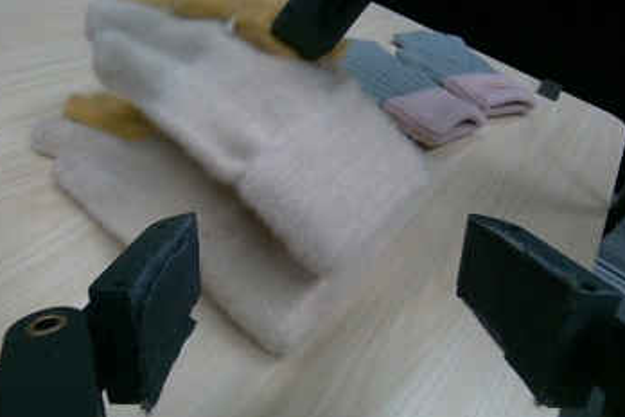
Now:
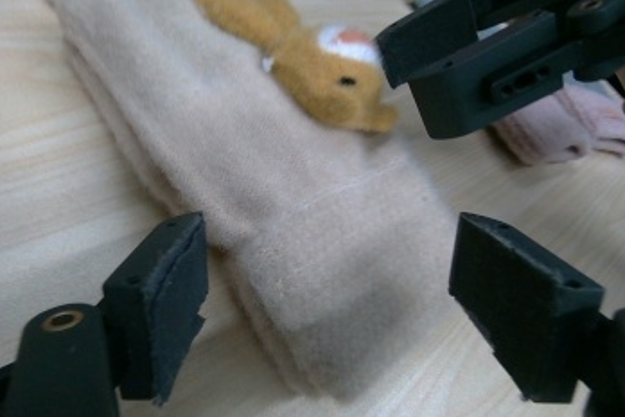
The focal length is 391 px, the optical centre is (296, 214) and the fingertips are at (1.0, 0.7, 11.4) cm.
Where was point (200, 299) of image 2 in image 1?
[192, 301]
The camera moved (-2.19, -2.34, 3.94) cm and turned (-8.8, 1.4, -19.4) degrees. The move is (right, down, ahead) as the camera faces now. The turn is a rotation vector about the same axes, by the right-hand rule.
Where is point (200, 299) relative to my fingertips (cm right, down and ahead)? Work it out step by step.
In image 1: (192, 301)
Lens distortion: small
Without the rotation = (192, 301) rotated by (8.8, -1.4, 19.4) degrees = (171, 201)
Shift in y = 201 - 299 = -98 px
Pixels from centre = 201 - 214 = -13 px
Depth = (focal length * move down - pixels from centre * move ahead) / shift = (391 * (-2.34) - (-13) * 3.94) / (-98) = (-914.94 - (-51.22)) / (-98) = -863.72 / (-98) = 8.8 cm
Right of the camera = (x - centre x) * depth / focal length = (200 - 296) * 8.8 / 391 = -2.2 cm
Down from the camera = (y - centre y) * depth / focal length = (299 - 214) * 8.8 / 391 = 1.9 cm
From the fingertips = (right, down, depth) - fingertips = (-2.2, 1.9, 8.8) - (1.0, 0.7, 11.4) = (-3.2, 1.2, -2.6) cm
If I closed now, would that point be between the fingertips? maybe
